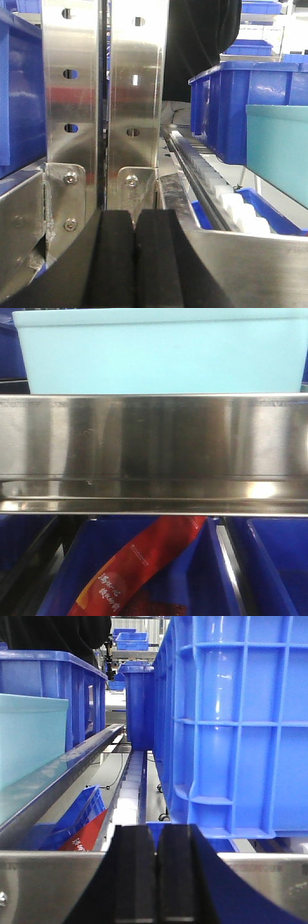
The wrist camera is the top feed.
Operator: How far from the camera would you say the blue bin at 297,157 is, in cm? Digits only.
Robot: 36.3
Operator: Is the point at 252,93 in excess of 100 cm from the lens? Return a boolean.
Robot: False
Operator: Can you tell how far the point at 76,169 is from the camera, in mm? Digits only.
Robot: 296
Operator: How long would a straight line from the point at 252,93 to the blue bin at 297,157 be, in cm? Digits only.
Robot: 20.4
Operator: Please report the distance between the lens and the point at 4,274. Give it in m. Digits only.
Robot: 0.233
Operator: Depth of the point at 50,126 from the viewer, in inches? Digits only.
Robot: 11.3
